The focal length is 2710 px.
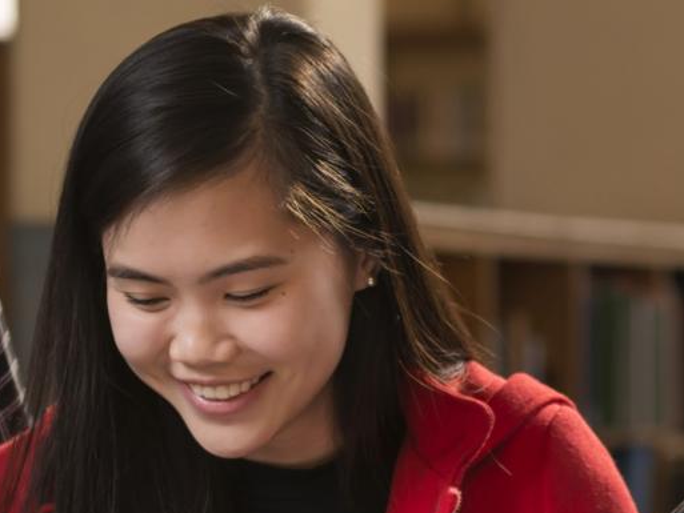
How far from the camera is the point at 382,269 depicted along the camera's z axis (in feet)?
6.48

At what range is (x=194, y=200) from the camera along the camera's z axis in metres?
1.86

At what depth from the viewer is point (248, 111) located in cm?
189

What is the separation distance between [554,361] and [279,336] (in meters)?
3.05

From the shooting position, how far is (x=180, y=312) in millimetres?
1869

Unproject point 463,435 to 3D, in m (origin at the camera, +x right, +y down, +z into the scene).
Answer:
(0.09, 0.13, 1.94)

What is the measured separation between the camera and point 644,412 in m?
5.20

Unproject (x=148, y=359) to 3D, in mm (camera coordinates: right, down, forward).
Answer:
(-135, 72, 1890)

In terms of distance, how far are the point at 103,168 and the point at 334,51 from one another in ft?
0.70

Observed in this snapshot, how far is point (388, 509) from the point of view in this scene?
195cm

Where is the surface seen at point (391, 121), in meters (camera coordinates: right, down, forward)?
(0.19, -0.51, 10.35)

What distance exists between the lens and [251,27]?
1.96 meters

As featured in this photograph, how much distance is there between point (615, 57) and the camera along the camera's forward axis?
6.28 m

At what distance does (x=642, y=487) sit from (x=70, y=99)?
1876 mm

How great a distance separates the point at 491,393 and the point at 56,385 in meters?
0.32

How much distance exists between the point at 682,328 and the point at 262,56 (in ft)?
12.1

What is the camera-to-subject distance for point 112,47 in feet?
11.9
